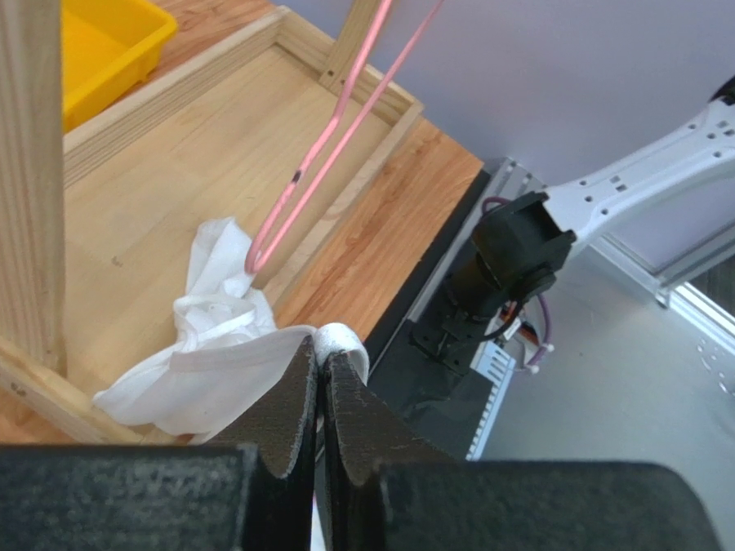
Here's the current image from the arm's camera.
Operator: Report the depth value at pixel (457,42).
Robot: roughly 74.1 cm
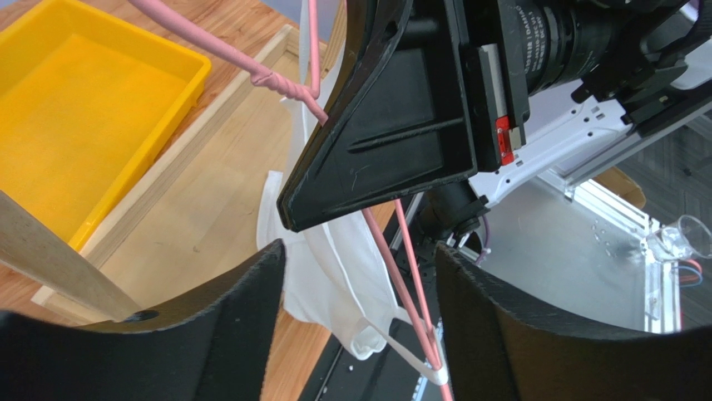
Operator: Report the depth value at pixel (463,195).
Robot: roughly 49.9 cm
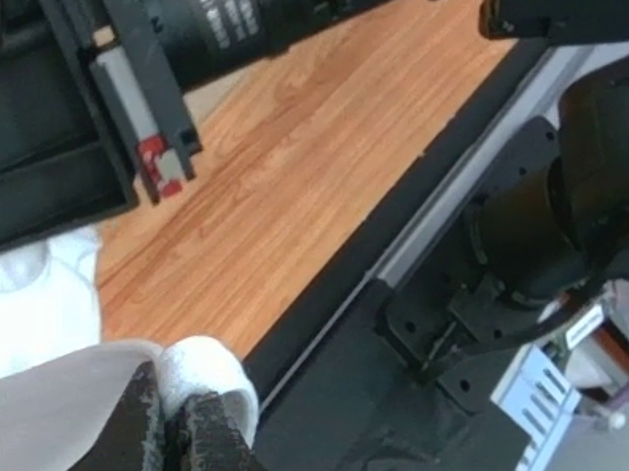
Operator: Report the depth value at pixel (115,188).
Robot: roughly 33.2 cm
